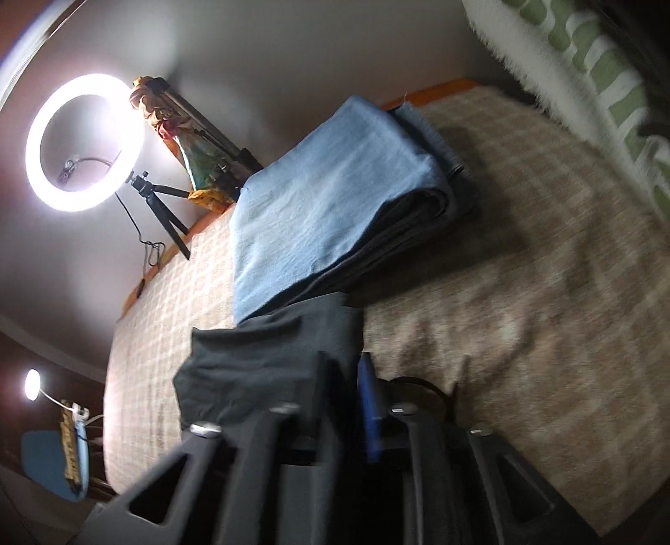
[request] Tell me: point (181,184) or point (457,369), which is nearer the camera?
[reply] point (457,369)
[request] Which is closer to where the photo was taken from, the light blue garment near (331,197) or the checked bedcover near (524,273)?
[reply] the checked bedcover
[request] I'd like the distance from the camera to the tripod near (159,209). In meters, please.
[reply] 0.432 meters
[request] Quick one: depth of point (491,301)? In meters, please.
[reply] 0.175 meters
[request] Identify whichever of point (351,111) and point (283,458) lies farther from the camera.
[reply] point (351,111)
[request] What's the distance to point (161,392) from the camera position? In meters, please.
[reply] 0.316 meters
